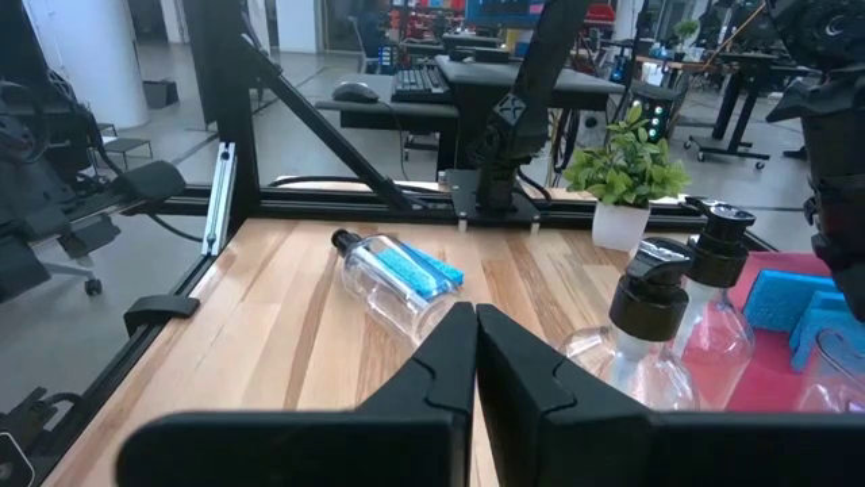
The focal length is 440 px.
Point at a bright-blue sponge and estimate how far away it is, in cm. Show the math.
Position in the image: (781, 291)
Endpoints: (785, 331), (793, 273)
Span in pixels = √((793 - 785)² + (331 - 273)²) = 59 px
Real span ≈ 6.2 cm
Distance = focal length · real span / span in pixels = 440 · 6.2 / 59 = 46.2 cm
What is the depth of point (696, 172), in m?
3.763
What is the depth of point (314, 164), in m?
3.073
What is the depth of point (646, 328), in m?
0.206
